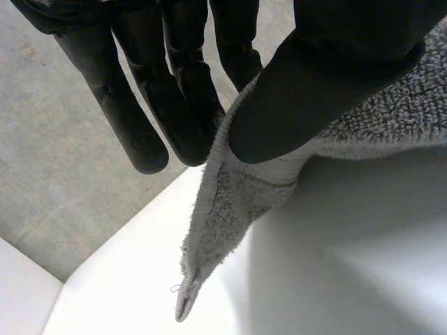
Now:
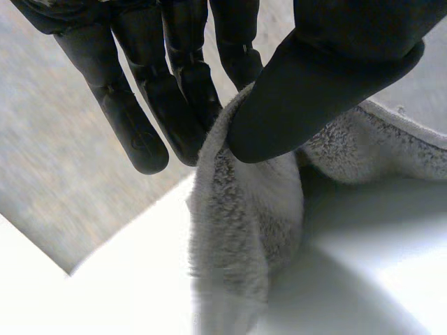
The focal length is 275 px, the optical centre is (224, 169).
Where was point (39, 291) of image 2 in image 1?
[37, 300]
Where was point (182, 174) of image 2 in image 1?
[160, 185]
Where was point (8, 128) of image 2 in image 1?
out of view
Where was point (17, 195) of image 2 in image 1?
[9, 216]
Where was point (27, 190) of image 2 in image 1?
[19, 210]
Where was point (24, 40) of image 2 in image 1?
[4, 76]
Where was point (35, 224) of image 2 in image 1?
[29, 240]
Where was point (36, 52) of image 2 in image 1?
[17, 86]
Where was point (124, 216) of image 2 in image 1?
[110, 227]
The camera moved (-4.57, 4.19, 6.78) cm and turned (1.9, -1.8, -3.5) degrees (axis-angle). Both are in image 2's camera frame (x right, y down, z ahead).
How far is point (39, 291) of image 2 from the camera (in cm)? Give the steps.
In image 1: (37, 300)
Lens distortion: small
Corrected for the turn = (37, 300) rotated by (-1.9, 1.8, 3.5) degrees = (39, 297)
Parallax in y = 297 - 291 = 6 px, too small to triangulate
Estimated depth: about 46.8 cm
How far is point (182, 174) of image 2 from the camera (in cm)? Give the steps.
In image 1: (160, 185)
Lens distortion: small
Corrected for the turn = (160, 185) rotated by (-1.9, 1.8, 3.5) degrees = (168, 190)
Parallax in y = 190 - 174 = 16 px
Pixels from centre = 190 - 169 = 21 px
Depth = (focal length * move down - pixels from centre * move ahead) / parallax = (275 * 4.19 - 21 * 6.78) / 16 = (1152.25 - 142.38) / 16 = 1009.87 / 16 = 63.1 cm
